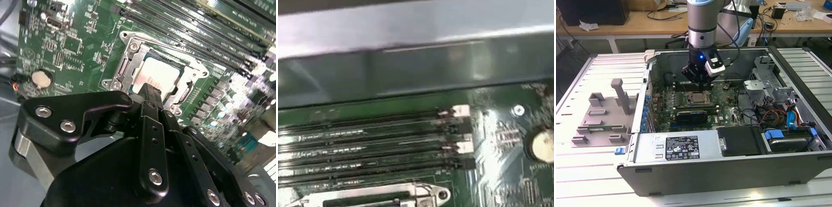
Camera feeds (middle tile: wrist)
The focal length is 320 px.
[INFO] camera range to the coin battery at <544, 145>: 21 centimeters
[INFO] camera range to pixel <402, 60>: 11 centimeters
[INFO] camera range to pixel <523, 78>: 20 centimeters
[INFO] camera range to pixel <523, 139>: 21 centimeters
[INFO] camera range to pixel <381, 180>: 19 centimeters
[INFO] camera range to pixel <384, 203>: 19 centimeters
